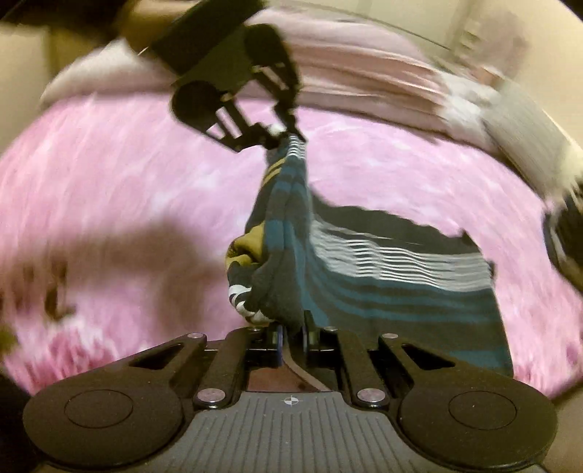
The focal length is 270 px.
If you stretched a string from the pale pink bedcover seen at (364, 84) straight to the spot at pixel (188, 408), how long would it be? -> 82 cm
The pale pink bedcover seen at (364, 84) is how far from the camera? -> 65 cm
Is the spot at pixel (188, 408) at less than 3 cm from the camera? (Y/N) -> N
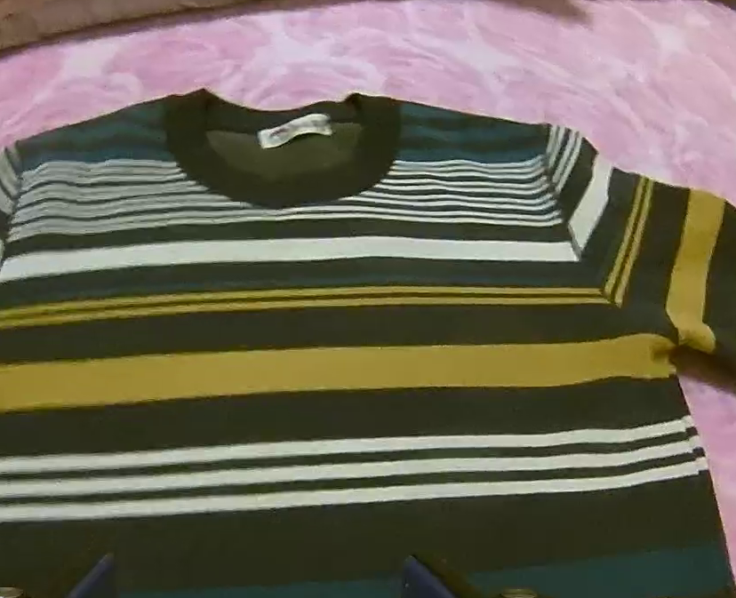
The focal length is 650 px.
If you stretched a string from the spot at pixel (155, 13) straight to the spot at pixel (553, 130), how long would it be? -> 37 cm
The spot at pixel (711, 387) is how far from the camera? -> 40 cm
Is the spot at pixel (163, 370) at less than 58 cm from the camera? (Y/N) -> Y
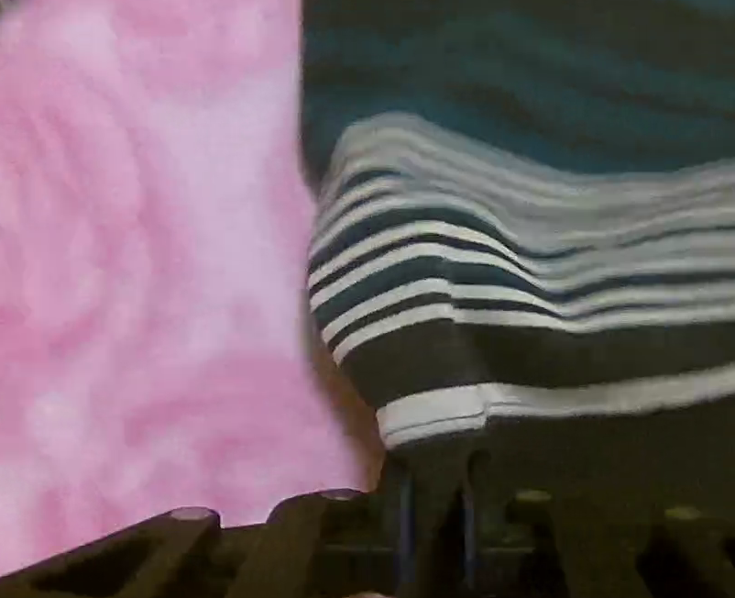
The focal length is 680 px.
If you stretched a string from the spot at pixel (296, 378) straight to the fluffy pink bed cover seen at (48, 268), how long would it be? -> 8 cm
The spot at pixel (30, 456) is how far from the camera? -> 18 cm
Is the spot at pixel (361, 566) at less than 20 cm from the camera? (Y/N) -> Y
